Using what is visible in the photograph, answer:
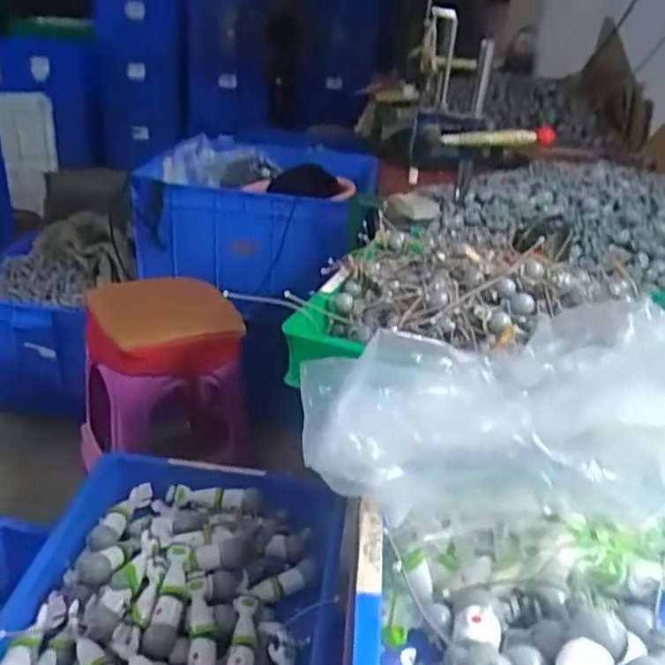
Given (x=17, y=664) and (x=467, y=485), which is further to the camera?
(x=17, y=664)

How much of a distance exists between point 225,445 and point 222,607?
1.169m

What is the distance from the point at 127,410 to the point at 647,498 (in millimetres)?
1268

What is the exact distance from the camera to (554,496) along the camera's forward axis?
1.598 feet

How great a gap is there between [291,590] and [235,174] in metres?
1.444

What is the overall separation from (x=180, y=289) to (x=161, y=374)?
301 mm

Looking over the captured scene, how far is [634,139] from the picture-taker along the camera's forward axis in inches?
90.11

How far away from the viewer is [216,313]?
5.344ft

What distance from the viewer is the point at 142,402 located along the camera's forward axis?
1.494 meters

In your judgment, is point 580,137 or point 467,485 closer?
point 467,485

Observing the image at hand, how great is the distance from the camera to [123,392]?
1.463m

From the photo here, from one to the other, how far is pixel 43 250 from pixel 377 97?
61.26 inches

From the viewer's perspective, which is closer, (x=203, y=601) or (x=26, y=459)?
(x=203, y=601)

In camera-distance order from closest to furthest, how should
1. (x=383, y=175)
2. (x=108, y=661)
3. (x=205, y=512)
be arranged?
1. (x=108, y=661)
2. (x=205, y=512)
3. (x=383, y=175)

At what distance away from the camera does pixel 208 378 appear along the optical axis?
1.463m

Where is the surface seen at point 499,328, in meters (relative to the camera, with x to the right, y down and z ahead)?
(0.186, -0.004, 0.731)

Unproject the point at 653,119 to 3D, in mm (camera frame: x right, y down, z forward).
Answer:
(1063, -706, 2176)

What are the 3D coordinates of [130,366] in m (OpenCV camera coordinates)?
(-0.424, 0.071, 1.381)

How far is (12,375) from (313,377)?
1601mm

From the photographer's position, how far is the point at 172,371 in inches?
55.38

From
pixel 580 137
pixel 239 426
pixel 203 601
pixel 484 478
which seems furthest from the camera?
pixel 580 137

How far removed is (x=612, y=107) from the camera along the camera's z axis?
7.478 ft

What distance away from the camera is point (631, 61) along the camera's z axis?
2.071m
